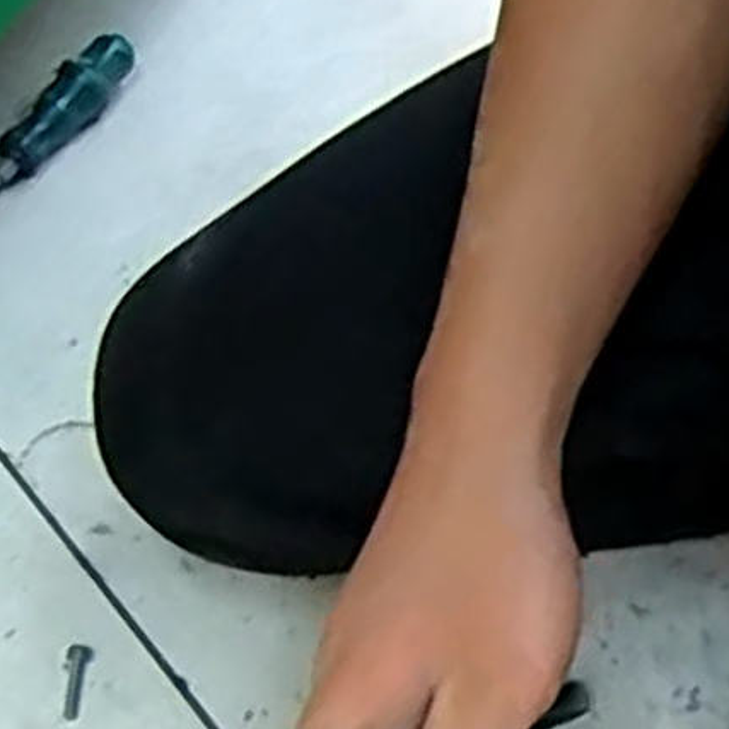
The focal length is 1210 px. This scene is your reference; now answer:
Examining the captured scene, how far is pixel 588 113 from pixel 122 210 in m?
0.354

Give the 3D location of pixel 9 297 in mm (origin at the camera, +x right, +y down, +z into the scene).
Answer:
(-174, -33, 583)

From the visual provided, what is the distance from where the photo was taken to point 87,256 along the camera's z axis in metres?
0.611

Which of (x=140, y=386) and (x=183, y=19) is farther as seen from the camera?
(x=183, y=19)

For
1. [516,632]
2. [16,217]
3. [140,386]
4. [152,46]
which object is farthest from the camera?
[152,46]

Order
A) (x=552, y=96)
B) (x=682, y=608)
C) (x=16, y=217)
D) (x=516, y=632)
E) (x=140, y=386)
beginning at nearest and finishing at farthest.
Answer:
(x=516, y=632), (x=552, y=96), (x=140, y=386), (x=682, y=608), (x=16, y=217)

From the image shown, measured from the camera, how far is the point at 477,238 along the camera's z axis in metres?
0.341

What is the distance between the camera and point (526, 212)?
33.2 cm

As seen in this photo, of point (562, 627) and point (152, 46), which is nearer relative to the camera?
point (562, 627)

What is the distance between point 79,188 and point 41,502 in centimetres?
19.7

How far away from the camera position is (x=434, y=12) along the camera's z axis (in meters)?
0.731

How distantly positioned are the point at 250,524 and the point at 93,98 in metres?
0.346

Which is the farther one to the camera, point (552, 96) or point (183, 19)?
point (183, 19)

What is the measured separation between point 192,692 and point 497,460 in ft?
0.688

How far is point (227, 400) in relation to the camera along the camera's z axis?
384 mm

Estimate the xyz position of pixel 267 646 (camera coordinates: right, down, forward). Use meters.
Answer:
(-0.039, 0.111, 0.476)

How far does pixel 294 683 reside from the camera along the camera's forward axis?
0.466 m

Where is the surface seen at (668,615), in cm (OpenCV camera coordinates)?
(11.9, 9.9, 48.4)

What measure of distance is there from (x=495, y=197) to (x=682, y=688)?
8.92 inches

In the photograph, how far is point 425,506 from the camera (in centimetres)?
31.9

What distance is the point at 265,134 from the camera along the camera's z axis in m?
0.677

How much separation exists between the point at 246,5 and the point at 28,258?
22.9 cm

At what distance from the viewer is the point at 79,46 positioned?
25.99 inches
